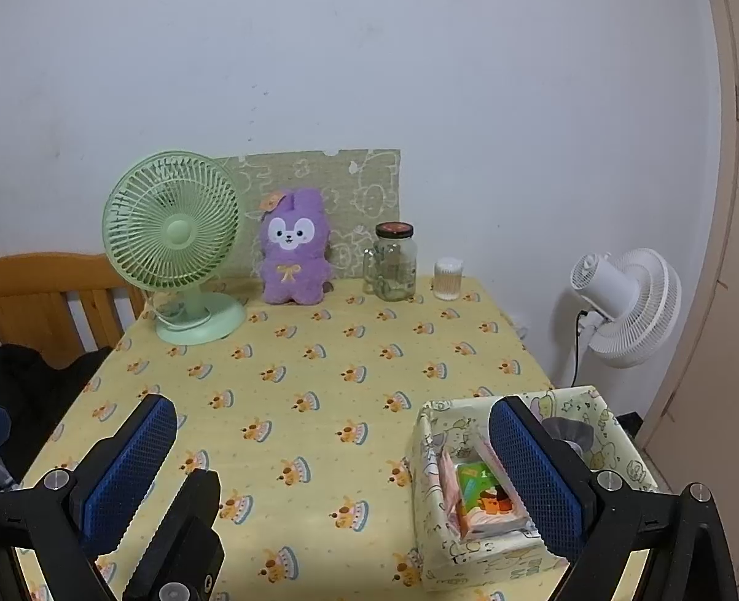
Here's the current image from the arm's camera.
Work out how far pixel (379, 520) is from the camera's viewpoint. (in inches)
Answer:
Roughly 12.7 in from the viewpoint.
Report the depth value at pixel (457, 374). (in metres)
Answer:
It's 0.529 m away.
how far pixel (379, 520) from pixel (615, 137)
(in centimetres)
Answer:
~94.9 cm
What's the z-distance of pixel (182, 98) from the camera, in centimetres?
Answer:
Pixel (182, 98) sits about 61.3 cm away.
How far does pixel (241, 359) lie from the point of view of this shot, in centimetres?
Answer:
55.9 cm.
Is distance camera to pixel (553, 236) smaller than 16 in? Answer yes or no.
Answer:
no
